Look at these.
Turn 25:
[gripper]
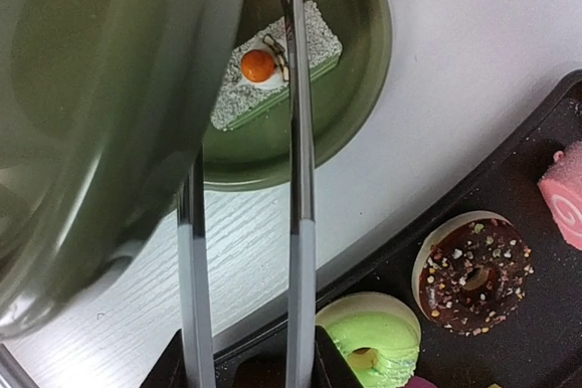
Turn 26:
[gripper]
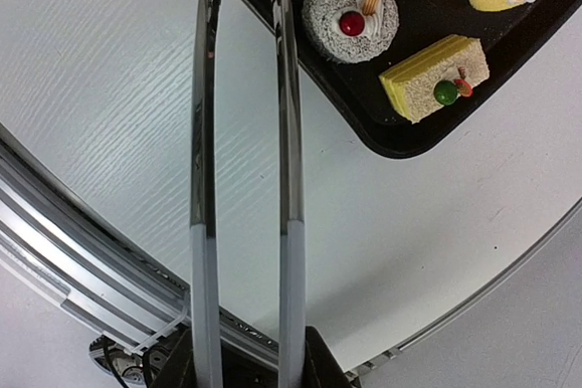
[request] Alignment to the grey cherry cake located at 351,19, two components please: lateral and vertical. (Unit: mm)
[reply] 51 right and 85 up
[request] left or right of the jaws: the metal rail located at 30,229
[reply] left
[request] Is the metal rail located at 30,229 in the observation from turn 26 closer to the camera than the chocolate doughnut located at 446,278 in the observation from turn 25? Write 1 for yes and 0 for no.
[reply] 0
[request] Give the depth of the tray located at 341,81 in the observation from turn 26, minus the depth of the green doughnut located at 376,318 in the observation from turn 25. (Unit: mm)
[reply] 50
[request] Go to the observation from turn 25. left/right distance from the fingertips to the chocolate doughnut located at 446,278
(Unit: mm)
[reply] 95 right
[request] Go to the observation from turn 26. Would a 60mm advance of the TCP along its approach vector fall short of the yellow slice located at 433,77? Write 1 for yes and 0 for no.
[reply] 1
